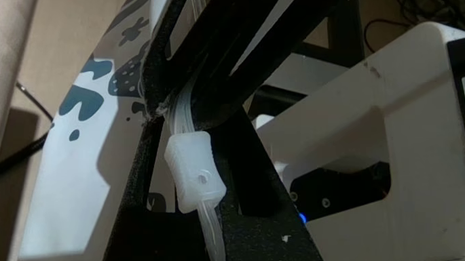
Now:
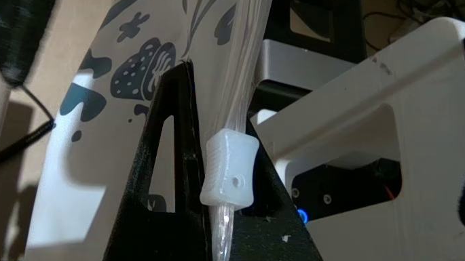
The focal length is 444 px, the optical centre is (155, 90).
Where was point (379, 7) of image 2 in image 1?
[382, 15]
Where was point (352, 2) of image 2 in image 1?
[350, 9]
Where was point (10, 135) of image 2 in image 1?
[15, 142]
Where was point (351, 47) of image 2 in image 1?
[349, 53]
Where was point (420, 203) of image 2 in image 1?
[407, 201]
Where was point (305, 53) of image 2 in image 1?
[303, 60]
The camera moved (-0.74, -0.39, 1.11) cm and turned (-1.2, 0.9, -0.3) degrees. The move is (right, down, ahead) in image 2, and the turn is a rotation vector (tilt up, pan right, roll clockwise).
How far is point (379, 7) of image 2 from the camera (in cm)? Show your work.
In image 1: (382, 15)
Lens distortion: small
With the camera's turn undone = (382, 15) rotated by (1.2, -0.9, 0.3) degrees = (375, 7)
Disparity in x = 375 - 379 = -4 px, too small to triangulate
Estimated depth ≈ 148.8 cm
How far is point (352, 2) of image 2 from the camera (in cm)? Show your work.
In image 1: (350, 9)
Lens distortion: small
With the camera's turn undone = (350, 9) rotated by (1.2, -0.9, 0.3) degrees = (343, 1)
Disparity in x = 343 - 352 = -9 px, too small to triangulate
Estimated depth ≈ 56.6 cm
